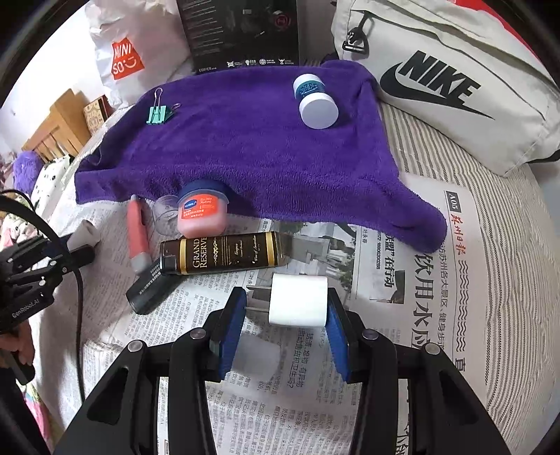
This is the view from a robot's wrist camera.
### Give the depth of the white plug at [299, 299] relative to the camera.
4 inches

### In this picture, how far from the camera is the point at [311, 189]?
5 inches

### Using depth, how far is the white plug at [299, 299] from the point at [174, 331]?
3 inches

